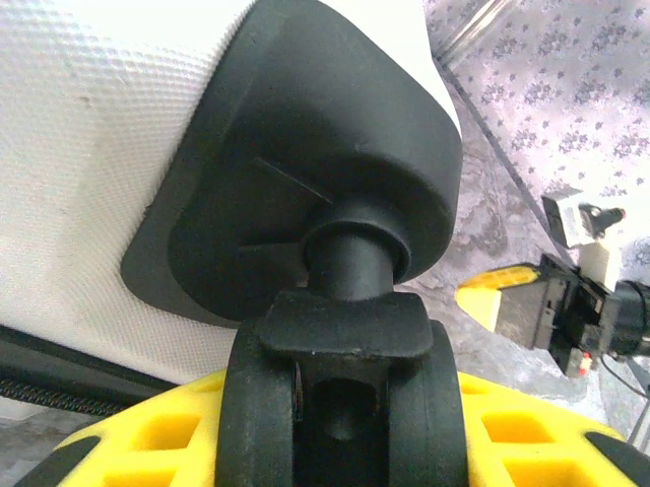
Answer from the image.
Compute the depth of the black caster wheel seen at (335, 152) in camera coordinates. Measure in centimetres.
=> About 7.4 centimetres
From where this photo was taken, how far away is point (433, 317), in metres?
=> About 0.410 metres
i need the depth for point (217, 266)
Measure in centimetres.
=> About 9.2 centimetres
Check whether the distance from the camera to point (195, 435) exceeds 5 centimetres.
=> Yes
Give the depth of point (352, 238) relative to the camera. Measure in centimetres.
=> About 7.9 centimetres
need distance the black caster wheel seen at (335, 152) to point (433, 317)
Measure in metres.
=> About 0.363 metres
